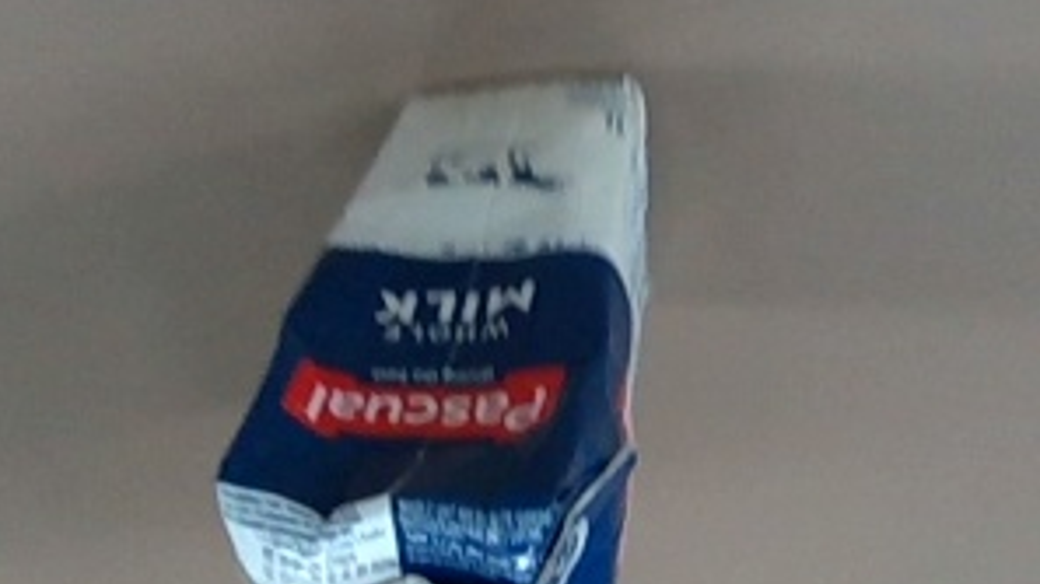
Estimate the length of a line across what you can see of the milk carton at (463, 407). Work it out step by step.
True size ≈ 7.6 cm
Edges: (256, 394), (626, 418)
Size in pixels = √((626 - 256)² + (418 - 394)²) = 371 px
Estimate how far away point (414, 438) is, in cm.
26.0
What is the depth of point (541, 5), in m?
0.40
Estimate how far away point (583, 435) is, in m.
0.26
